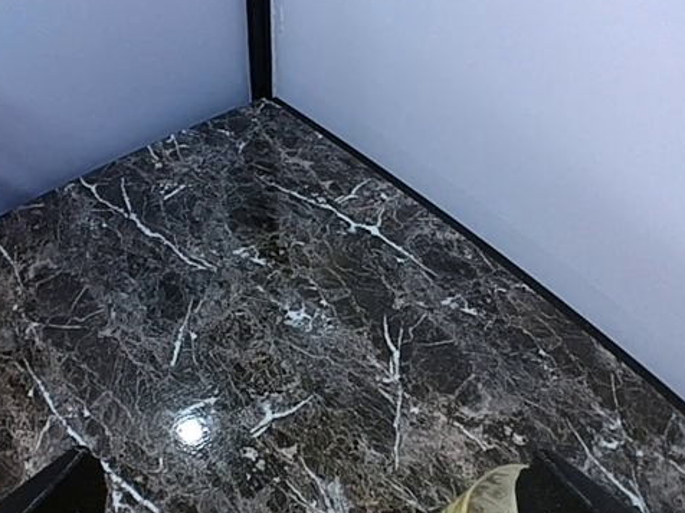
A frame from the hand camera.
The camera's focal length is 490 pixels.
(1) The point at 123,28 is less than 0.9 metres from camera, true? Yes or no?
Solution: Yes
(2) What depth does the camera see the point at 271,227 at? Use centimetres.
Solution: 61.3 centimetres
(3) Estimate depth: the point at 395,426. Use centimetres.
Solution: 44.9 centimetres
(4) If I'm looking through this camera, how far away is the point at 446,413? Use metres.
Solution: 0.461 metres
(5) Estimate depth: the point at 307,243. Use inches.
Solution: 23.6 inches
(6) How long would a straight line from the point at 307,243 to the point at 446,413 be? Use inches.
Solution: 10.3 inches
